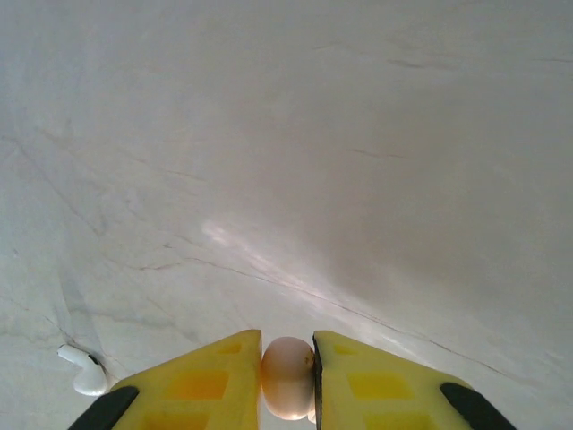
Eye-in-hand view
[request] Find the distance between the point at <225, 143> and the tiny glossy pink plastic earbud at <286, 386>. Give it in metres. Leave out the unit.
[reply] 0.081
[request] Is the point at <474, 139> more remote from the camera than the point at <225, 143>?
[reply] No.
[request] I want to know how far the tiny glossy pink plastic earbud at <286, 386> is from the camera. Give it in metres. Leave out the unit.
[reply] 0.084
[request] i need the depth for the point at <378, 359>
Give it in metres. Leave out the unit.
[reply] 0.072
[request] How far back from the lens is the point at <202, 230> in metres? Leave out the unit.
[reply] 0.137
